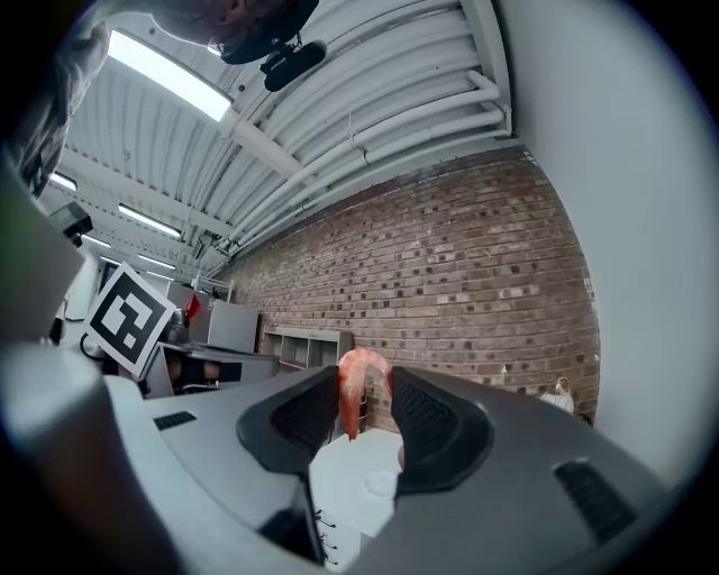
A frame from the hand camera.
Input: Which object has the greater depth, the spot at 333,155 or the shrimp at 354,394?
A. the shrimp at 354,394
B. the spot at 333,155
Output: B
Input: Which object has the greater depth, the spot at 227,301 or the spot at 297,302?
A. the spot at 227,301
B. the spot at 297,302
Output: A
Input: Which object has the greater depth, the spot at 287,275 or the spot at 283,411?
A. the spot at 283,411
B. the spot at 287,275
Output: B
